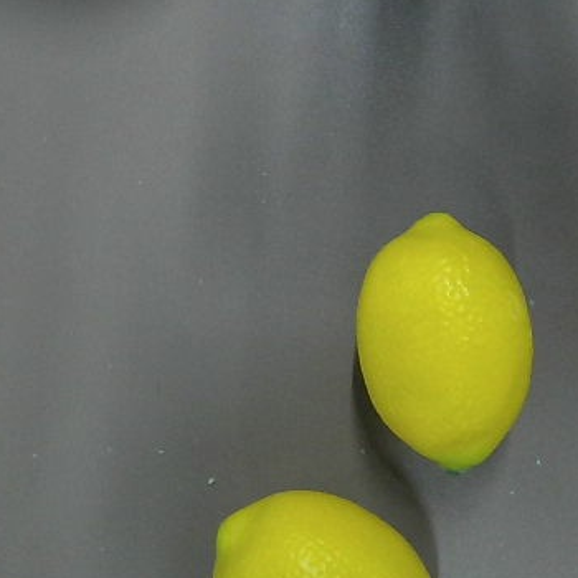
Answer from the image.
The width across the lemon at pixel [441, 314] works out to 7.0 cm.
